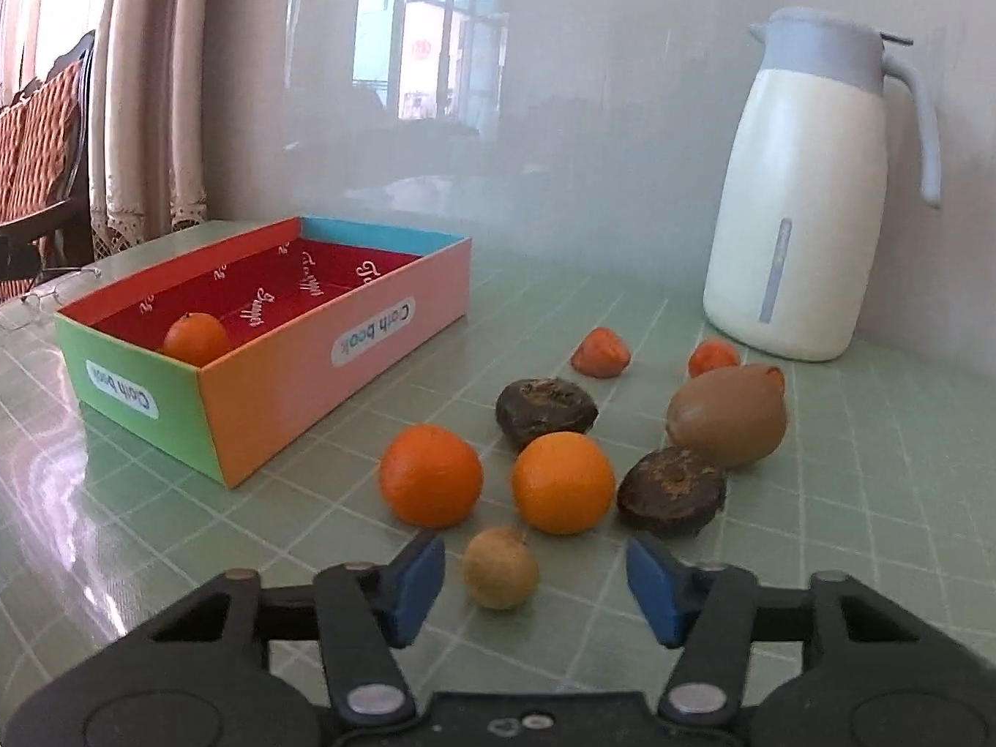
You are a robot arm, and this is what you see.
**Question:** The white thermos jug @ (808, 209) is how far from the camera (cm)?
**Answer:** 31.8 centimetres

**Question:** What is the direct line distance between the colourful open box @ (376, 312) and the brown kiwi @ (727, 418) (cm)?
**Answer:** 18.3 centimetres

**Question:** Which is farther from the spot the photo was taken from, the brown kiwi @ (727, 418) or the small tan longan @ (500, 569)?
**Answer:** the brown kiwi

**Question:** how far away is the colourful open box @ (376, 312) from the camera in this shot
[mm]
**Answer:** 274 millimetres

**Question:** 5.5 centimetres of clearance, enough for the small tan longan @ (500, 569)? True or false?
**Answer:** true

